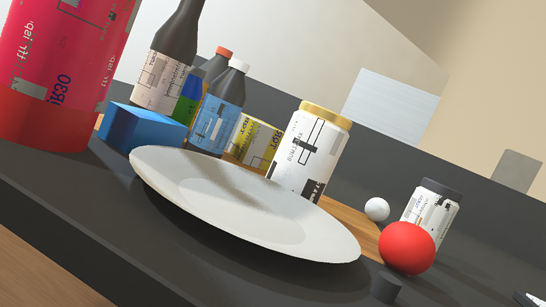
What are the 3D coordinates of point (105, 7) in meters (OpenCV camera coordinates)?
(-0.134, -0.118, 0.279)

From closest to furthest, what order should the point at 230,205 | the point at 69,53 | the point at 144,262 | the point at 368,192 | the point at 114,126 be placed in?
the point at 144,262 → the point at 69,53 → the point at 230,205 → the point at 114,126 → the point at 368,192

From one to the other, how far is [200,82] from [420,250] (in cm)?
38.8

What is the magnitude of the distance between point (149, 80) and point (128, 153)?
0.130 metres

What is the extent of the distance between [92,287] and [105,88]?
18.5 cm

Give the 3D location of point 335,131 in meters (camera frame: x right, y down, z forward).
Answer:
(0.082, -0.028, 0.458)

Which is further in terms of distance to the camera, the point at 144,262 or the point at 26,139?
the point at 26,139

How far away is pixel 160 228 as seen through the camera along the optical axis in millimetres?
242

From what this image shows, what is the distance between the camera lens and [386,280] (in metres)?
0.284

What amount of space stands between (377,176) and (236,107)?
79.9 cm

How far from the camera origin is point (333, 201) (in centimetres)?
63.0

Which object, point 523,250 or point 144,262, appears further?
point 523,250

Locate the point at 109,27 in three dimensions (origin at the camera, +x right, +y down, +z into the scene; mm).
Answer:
(-136, -104, 288)

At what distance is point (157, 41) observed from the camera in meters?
0.461

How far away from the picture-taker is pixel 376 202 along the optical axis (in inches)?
23.66

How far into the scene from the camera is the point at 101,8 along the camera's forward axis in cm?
27.7

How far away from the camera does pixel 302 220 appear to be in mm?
393

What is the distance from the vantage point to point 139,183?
0.307 m

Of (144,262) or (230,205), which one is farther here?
(230,205)

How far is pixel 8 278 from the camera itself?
126.2 cm

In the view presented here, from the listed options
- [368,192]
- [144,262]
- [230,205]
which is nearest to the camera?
[144,262]

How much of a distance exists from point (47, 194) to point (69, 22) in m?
0.136

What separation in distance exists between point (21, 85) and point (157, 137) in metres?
0.152
